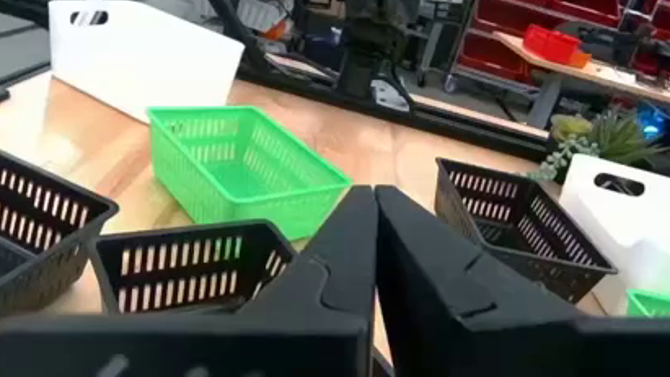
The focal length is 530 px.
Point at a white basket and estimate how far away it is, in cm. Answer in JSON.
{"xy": [145, 61], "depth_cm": 50.8}
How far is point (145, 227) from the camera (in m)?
0.37
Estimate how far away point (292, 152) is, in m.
0.45
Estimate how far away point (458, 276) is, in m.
0.07
